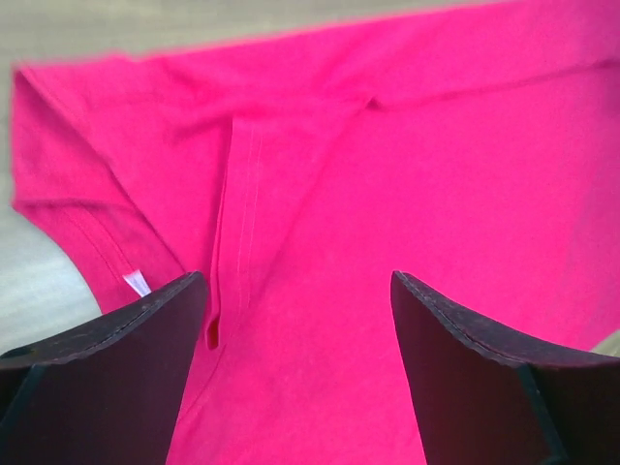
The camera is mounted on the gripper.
**If only the gripper can be moved, which way, left or right, should it go in the camera image to line up with the small white label near (134, 278)?
A: left
B: right**
A: left

**If you stood beside the camera facing the same way as the lens, which side is the small white label near (134, 278) on, left or right?
A: left
B: right**
A: left

